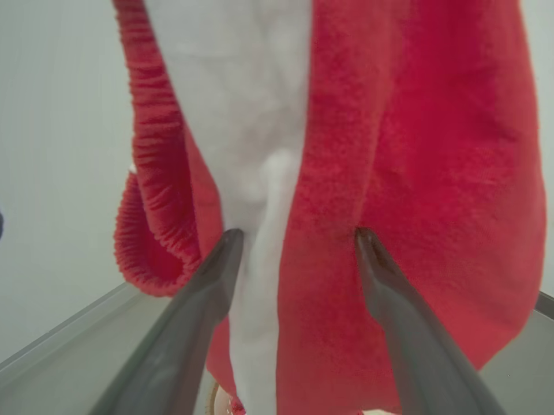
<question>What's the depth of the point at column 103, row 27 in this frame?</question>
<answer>52.7 cm</answer>
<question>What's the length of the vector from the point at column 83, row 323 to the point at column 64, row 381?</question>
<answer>12.8 cm</answer>
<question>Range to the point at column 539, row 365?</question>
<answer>41.6 cm</answer>
